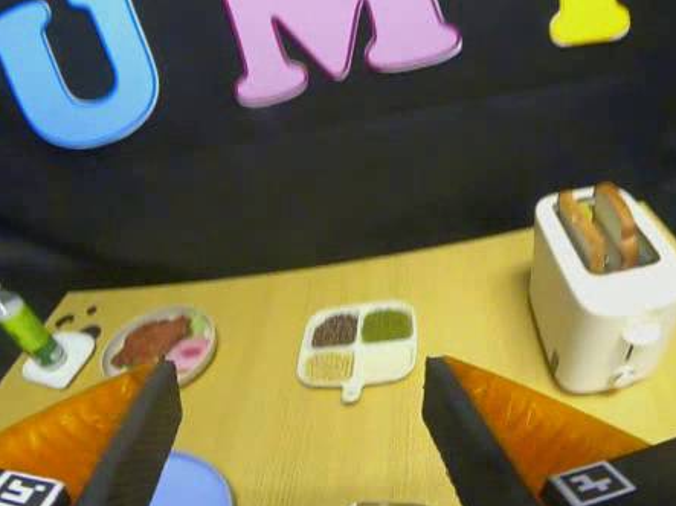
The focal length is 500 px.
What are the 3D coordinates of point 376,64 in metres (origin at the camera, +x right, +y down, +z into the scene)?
(0.061, -0.324, 0.706)

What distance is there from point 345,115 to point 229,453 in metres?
0.585

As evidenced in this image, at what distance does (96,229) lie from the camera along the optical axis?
2.953 feet

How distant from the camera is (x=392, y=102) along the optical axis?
744 mm

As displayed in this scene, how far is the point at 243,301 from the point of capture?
0.875 metres

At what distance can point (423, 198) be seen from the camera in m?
0.847

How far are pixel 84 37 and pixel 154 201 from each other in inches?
14.13

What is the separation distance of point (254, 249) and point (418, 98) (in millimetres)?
428

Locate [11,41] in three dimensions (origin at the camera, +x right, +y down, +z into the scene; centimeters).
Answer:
(-57.2, -40.1, 66.1)

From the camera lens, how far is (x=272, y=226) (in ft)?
2.901

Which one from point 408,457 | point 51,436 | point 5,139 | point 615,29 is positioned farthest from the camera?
point 5,139

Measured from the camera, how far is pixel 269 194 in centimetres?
84.6

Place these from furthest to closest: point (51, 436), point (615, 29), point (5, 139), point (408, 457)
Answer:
point (5, 139)
point (615, 29)
point (408, 457)
point (51, 436)

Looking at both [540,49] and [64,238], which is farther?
[64,238]

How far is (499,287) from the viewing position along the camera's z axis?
0.716 metres

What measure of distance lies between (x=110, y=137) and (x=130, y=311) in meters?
0.383

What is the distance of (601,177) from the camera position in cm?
82.3

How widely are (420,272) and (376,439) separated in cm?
36.5

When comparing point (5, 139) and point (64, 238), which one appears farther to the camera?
point (64, 238)

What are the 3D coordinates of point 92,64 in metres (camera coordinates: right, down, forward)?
(-0.406, -0.345, 0.696)

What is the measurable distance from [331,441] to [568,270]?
0.334 meters

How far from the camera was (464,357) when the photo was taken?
1.994 feet

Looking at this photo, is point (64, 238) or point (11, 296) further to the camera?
point (64, 238)
